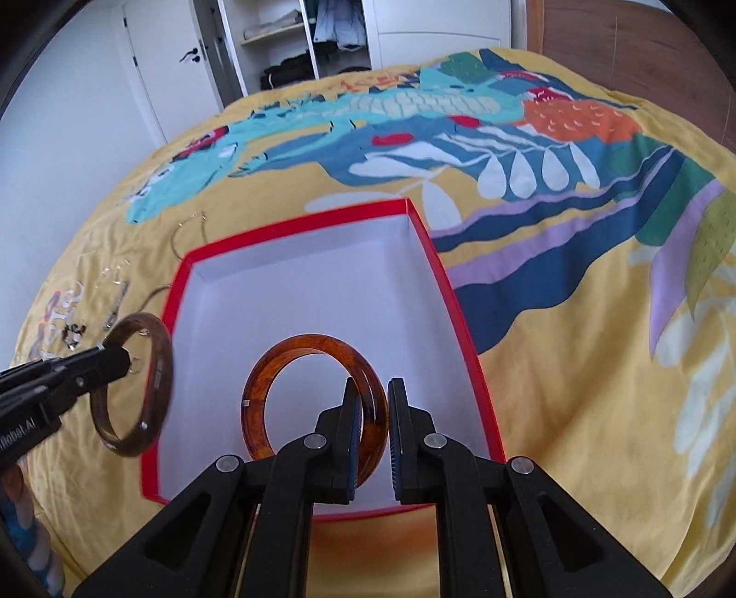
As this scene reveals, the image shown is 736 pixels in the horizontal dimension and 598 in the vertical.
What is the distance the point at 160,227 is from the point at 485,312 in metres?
0.453

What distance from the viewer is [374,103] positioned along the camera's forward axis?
487 millimetres

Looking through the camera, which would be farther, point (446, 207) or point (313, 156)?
point (313, 156)

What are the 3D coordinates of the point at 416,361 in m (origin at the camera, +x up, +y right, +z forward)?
(-0.030, 0.027, 0.176)

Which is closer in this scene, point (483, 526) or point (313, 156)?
point (483, 526)

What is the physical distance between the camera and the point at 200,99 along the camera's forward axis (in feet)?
3.862

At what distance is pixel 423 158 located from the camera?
0.992ft

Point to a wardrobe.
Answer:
[299, 41]

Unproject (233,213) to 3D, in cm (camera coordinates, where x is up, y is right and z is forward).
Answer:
(12.4, -17.3, 30.4)

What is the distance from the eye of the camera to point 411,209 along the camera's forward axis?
8.46 inches

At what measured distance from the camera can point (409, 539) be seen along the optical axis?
114mm

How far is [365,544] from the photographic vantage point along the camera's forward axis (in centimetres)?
11.4

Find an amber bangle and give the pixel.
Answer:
(272, 368)

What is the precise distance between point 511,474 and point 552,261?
0.193 metres

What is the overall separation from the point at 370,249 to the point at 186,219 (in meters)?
0.292

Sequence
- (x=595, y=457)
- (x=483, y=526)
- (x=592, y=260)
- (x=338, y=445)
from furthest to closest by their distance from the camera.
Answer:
(x=592, y=260), (x=595, y=457), (x=338, y=445), (x=483, y=526)

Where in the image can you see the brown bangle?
[156, 363]

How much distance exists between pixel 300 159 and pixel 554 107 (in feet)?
1.551

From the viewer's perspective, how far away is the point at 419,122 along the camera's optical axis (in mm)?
386

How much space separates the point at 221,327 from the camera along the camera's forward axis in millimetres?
208
